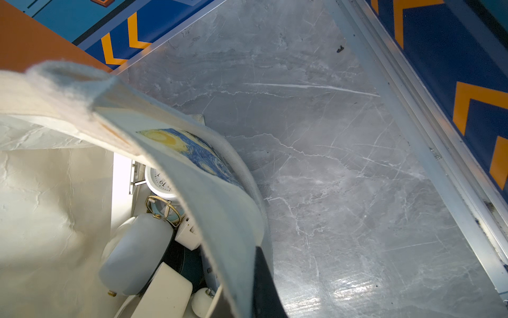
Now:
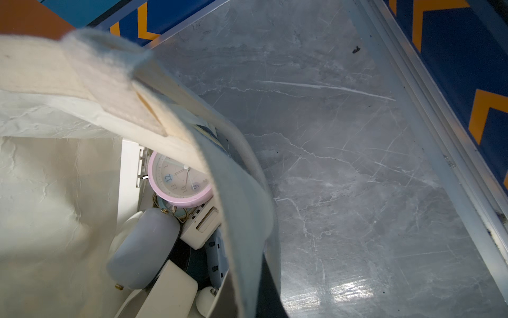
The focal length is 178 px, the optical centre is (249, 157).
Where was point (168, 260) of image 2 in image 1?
[162, 263]
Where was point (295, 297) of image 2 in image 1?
[290, 295]
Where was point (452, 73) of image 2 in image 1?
[434, 67]
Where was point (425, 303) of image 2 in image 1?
[417, 294]
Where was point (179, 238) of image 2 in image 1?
[174, 240]
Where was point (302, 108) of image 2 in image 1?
[290, 108]
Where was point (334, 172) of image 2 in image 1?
[324, 169]
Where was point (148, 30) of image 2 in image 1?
[139, 39]
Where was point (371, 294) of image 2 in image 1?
[365, 288]
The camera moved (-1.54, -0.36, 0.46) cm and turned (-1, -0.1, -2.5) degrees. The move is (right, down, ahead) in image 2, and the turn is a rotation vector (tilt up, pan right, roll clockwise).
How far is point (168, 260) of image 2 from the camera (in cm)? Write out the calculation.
Same point in image 1: (162, 263)
Lens distortion: small, but non-square pixels can throw off triangulation
Estimated depth ~ 22.3 cm
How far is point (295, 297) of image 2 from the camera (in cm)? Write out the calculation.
Same point in image 1: (290, 295)
Lens distortion: small, but non-square pixels can throw off triangulation
Estimated depth ~ 27.5 cm
